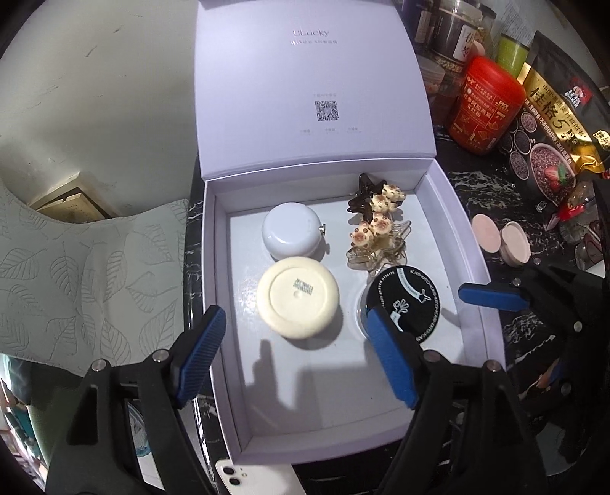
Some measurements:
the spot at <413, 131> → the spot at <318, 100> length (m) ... 0.095
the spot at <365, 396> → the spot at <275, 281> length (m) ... 0.130
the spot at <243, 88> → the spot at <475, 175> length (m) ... 0.332
